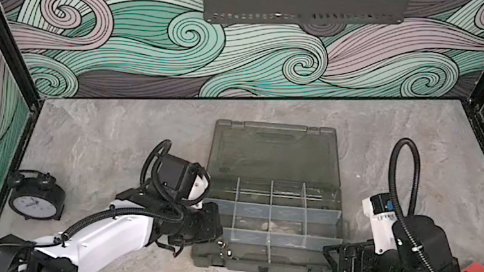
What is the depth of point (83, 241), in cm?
53.4
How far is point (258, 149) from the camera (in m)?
1.144
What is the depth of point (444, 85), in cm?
125.1
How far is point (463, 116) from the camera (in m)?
1.206
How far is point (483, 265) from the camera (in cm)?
91.1
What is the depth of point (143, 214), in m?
0.633
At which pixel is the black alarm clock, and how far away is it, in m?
(36, 195), 0.946 m
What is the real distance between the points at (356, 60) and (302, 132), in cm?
23.1
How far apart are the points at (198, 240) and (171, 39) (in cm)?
54.1
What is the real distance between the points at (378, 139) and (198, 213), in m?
0.552
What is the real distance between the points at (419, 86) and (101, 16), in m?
0.834
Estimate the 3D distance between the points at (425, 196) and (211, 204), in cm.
52.2
